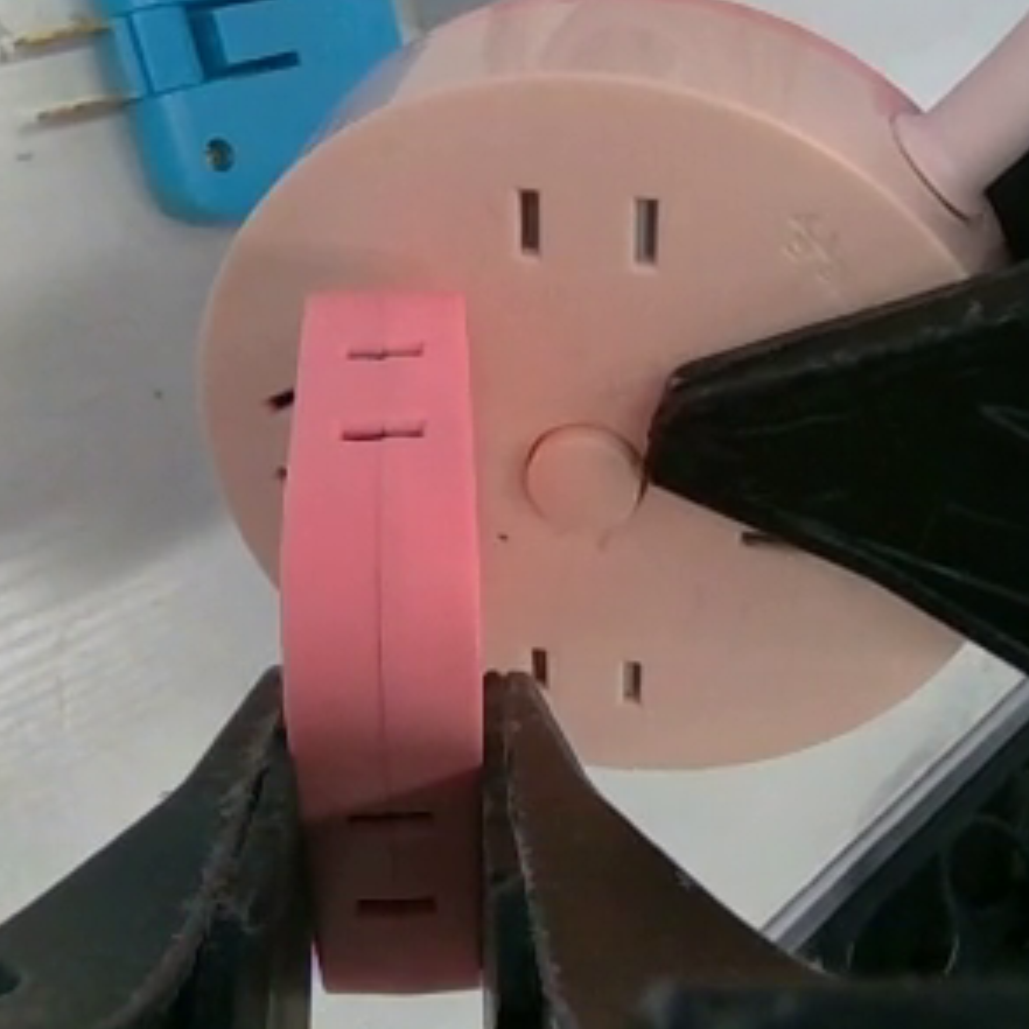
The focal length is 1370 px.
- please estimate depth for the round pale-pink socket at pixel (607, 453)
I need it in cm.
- Estimated at 15.9 centimetres.
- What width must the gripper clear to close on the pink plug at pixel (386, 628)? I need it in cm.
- 1.6 centimetres
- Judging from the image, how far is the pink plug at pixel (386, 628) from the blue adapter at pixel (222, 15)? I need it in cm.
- About 16.7 centimetres, straight-line.
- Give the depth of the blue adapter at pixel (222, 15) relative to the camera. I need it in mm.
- Close to 243 millimetres.
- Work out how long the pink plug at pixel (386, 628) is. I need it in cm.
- 6.9 centimetres, roughly.
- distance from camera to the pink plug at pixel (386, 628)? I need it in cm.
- The pink plug at pixel (386, 628) sits about 11.1 centimetres away.
